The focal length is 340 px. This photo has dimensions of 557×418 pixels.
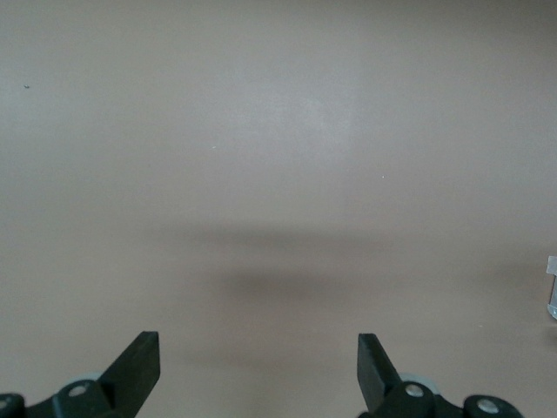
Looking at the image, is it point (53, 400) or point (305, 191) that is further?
point (305, 191)

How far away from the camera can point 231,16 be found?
0.509 m

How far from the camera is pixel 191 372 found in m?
0.596

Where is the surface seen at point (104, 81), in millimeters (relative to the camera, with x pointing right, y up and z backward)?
(-279, 207, -527)

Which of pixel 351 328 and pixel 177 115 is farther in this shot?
pixel 351 328

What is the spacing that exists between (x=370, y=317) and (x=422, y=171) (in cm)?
25.8

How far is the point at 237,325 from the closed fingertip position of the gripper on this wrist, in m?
0.442

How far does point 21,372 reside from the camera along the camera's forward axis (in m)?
0.603

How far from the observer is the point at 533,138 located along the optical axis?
52.4cm

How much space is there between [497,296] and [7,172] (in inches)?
33.14

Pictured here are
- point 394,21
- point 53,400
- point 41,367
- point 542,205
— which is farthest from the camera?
point 41,367

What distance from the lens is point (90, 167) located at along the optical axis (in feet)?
1.797

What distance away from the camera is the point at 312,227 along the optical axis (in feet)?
1.815

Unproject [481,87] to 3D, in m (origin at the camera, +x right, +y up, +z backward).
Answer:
(0.309, 0.193, -0.515)

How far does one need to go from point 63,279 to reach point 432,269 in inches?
24.66

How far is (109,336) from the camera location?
1.935 feet

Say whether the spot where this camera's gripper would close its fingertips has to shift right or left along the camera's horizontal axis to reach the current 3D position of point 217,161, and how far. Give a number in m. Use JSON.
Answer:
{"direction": "left", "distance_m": 0.092}

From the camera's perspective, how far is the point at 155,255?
567 millimetres

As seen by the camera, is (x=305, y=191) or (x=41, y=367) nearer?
(x=305, y=191)

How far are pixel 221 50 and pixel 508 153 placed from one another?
47.8 cm

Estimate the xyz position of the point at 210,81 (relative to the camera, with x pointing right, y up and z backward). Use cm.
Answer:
(-11.1, 20.5, -52.4)

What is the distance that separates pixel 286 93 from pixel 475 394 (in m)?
0.609

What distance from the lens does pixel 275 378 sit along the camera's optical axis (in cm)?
59.4

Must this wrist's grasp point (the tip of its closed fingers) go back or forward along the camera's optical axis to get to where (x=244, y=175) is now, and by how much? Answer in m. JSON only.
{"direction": "forward", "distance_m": 0.380}

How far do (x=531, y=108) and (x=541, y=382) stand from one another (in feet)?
1.530

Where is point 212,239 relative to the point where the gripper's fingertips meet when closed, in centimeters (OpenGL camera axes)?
(-10.3, 1.9, -39.6)

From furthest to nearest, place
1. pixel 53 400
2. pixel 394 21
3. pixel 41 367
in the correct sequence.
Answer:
pixel 41 367 > pixel 394 21 > pixel 53 400
